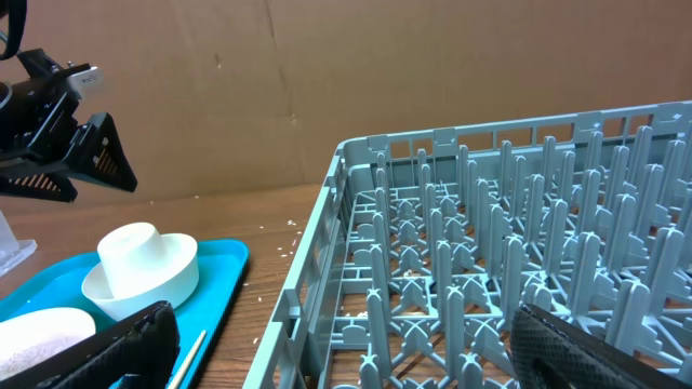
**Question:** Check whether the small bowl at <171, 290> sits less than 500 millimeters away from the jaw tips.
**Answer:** Yes

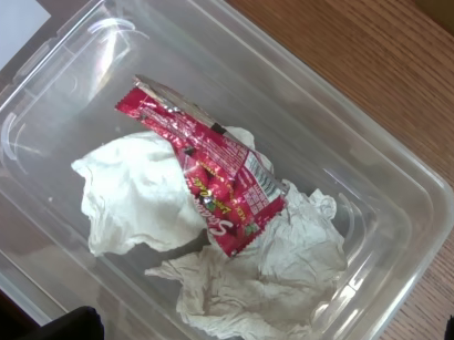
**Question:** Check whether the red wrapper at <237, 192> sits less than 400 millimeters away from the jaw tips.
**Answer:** Yes

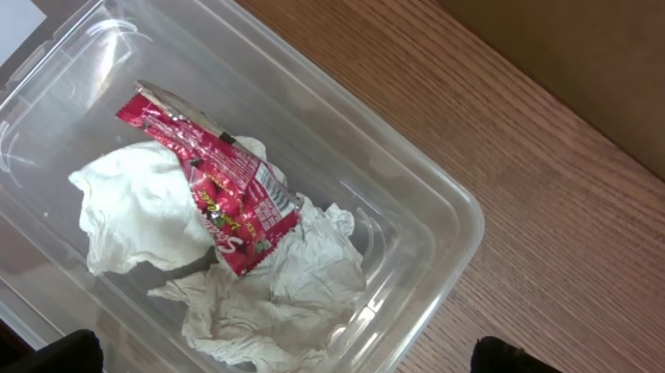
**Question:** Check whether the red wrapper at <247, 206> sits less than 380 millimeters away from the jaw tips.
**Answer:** Yes

